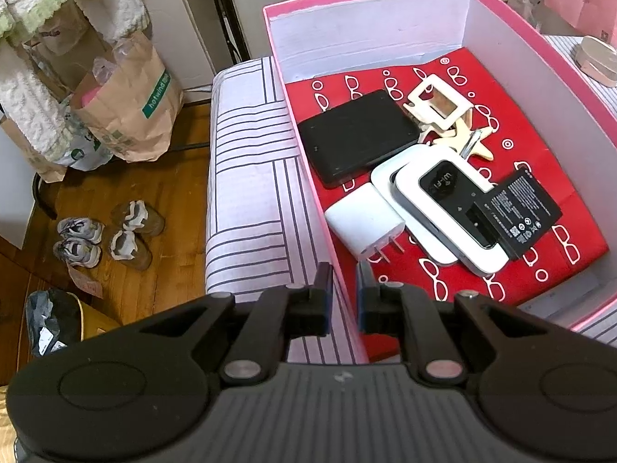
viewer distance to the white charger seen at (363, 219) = 0.238 m
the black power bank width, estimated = 0.088 m
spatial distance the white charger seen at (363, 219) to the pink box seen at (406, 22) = 0.198 m
